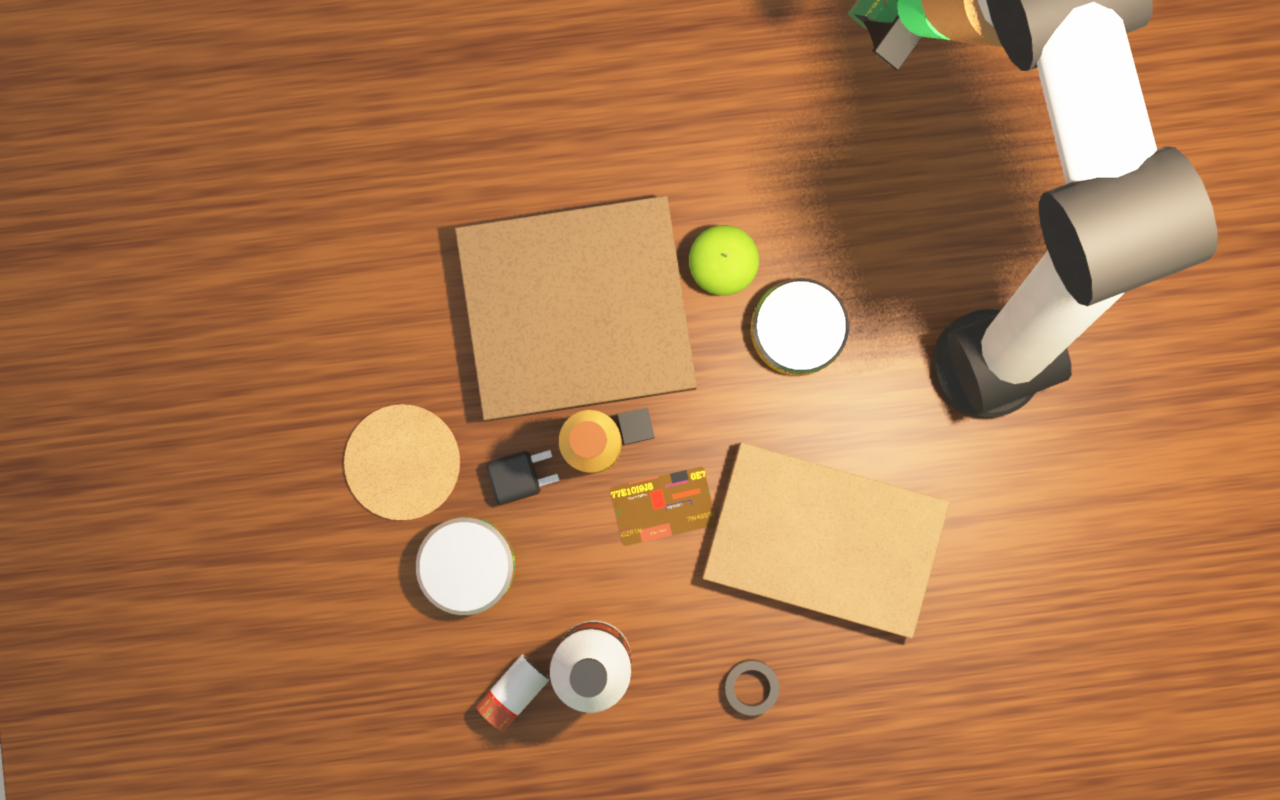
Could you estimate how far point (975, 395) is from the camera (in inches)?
55.85

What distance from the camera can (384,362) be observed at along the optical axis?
1533mm

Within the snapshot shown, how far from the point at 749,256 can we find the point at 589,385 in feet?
0.588

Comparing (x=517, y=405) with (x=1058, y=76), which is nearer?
(x=1058, y=76)

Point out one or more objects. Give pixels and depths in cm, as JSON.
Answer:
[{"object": "box", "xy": [825, 540], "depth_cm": 149.2}, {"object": "battery", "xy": [512, 693], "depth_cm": 148.5}]

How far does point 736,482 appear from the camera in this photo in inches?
58.85

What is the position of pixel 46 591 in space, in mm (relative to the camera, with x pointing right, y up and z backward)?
(-529, -171, -1522)

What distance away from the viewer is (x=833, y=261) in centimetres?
153.8

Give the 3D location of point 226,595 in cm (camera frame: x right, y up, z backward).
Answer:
(-36.8, -17.4, -152.2)

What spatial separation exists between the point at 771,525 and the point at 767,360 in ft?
0.475

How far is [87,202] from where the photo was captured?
1.541 meters

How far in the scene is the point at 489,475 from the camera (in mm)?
1506

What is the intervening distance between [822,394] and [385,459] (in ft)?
1.296

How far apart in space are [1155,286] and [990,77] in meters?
0.240

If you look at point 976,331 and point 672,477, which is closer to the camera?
point 976,331

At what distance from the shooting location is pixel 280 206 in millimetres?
1541

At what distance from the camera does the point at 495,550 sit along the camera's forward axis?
1489 mm

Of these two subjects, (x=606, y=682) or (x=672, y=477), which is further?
(x=672, y=477)
